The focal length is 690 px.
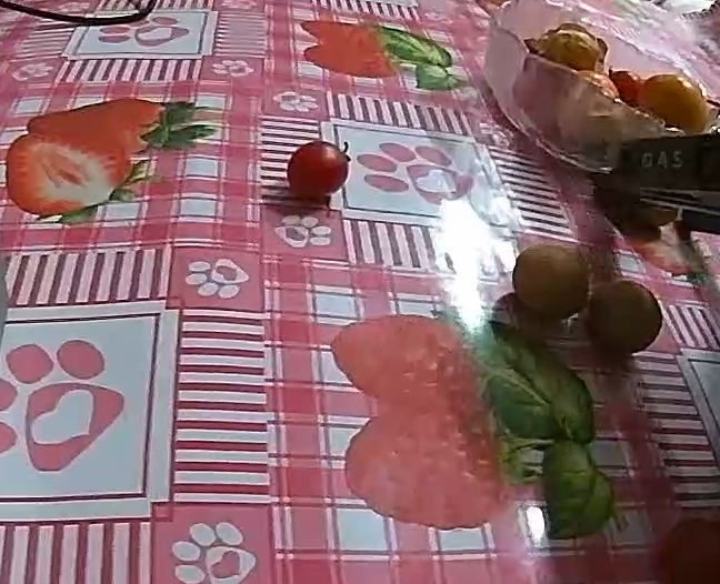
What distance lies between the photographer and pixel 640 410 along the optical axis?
0.215 metres

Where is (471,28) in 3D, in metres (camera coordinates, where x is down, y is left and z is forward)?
(-0.179, -0.071, 0.427)

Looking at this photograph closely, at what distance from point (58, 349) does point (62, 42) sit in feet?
0.705

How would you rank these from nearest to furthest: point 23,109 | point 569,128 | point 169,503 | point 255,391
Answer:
point 169,503
point 255,391
point 23,109
point 569,128

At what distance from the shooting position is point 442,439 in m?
0.188

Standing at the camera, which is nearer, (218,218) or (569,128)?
(218,218)

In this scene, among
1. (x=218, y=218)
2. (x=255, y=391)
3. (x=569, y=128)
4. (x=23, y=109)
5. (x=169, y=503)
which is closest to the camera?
(x=169, y=503)

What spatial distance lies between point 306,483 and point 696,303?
192 millimetres

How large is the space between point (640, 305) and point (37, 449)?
0.192 m

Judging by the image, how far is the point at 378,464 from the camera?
17.7 centimetres

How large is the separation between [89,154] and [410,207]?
0.412 ft

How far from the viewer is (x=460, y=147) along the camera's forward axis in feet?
1.001

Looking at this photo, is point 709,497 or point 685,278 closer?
point 709,497

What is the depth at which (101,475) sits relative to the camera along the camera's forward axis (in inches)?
6.24

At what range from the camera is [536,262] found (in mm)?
224

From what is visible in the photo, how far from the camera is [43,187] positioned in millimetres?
235

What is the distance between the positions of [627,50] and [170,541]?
1.175 feet

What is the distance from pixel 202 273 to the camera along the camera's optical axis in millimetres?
214

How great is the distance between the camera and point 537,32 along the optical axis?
347 millimetres

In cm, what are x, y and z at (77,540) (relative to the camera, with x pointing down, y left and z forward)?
(5.6, 6.8, 14.5)

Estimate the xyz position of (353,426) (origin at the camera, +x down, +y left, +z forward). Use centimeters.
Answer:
(3.7, 0.2, 18.4)

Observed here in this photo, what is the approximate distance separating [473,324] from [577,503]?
6.9 centimetres

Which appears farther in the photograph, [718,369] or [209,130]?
[209,130]
